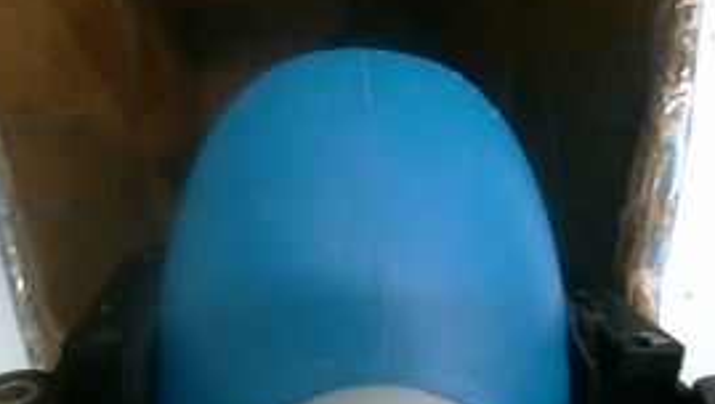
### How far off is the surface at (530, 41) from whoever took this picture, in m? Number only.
0.130

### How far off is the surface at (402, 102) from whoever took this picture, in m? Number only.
0.084

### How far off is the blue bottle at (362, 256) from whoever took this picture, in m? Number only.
0.072

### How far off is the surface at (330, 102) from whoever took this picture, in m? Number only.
0.082

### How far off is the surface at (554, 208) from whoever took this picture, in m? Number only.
0.124

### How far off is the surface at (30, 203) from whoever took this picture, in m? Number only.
0.088

